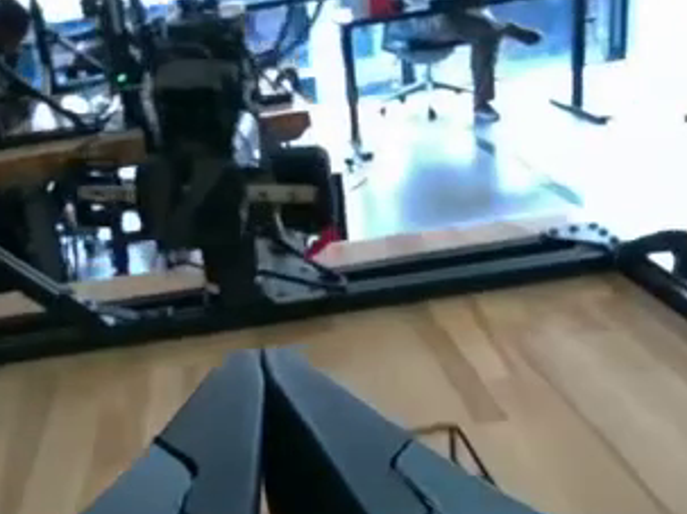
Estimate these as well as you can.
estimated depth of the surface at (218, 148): 19.8 inches
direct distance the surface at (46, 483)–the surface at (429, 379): 11.9 inches
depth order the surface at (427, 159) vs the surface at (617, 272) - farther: the surface at (427, 159)
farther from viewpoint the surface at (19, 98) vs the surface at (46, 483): the surface at (19, 98)
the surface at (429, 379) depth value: 23.7 inches
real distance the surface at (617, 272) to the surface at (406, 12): 135.6 inches
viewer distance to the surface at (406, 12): 155.1 inches
